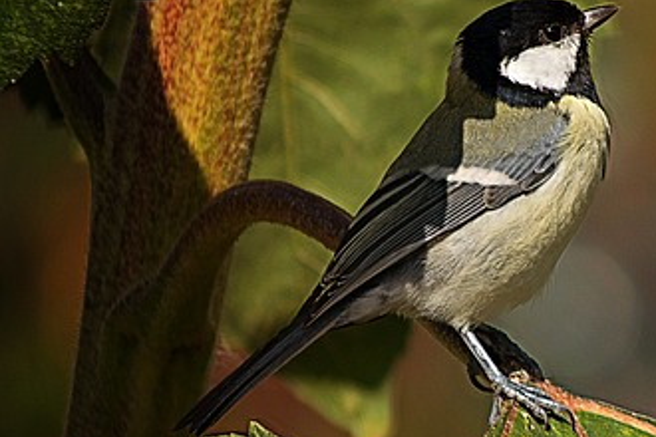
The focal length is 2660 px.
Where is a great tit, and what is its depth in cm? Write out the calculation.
Position in the image: (466, 201)
Endpoints: (199, 432), (613, 6)
Span in pixels = √((613 − 199)² + (432 − 6)²) = 594 px
Actual span ≈ 13.0 cm
Depth = focal length × actual span ÷ span in pixels = 2660 × 13.0 ÷ 594 = 58.2 cm
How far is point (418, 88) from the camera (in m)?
0.581
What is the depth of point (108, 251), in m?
0.456
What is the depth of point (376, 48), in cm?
57.8
